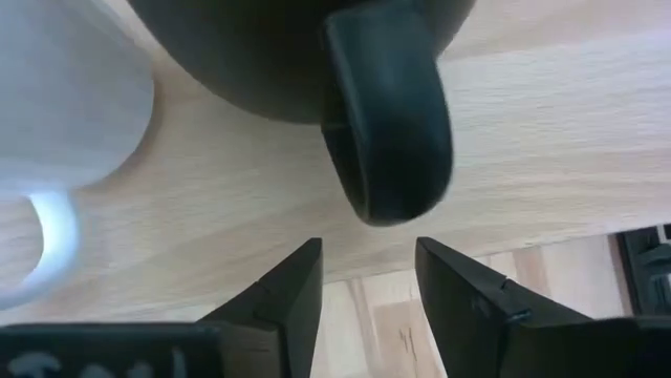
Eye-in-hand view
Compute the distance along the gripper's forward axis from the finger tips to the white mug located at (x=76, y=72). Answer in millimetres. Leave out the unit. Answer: 6
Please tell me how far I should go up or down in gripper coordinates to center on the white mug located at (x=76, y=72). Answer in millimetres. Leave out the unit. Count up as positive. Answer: 53
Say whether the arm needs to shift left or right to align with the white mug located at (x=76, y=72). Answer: left
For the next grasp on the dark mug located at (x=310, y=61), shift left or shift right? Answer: left
